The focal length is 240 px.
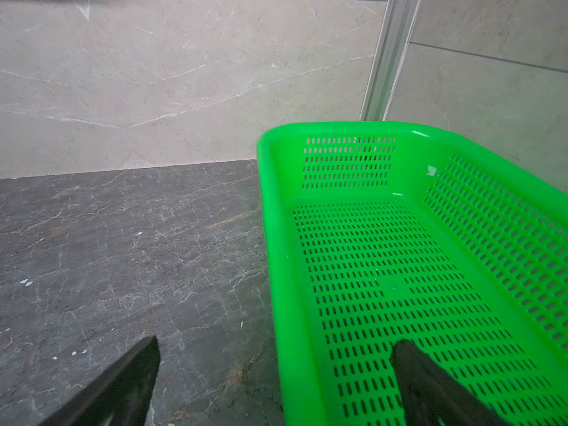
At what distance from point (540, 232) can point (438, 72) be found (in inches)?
9.81

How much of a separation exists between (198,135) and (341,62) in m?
0.278

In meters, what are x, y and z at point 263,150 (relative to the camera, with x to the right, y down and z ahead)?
(-0.024, -0.065, 0.265)

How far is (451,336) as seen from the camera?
0.208 m

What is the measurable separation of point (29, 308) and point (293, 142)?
313 millimetres

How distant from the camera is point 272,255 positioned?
15.1 cm

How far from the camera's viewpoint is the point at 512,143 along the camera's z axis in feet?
0.911

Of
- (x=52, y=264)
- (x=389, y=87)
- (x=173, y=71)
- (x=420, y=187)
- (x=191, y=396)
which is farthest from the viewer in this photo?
(x=389, y=87)

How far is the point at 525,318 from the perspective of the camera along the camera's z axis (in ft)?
0.720

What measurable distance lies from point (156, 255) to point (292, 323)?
21.5 centimetres

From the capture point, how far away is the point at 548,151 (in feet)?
0.820

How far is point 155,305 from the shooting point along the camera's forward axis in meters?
0.226

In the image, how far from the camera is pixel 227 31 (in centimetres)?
35.1

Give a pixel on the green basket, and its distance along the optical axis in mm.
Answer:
(271, 258), 151 mm

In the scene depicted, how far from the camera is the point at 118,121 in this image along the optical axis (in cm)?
38.0

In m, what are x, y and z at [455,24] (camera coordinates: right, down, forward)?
(0.223, -0.229, 0.319)

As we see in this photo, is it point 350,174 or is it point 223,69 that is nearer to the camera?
point 350,174

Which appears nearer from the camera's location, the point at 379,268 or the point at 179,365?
the point at 179,365
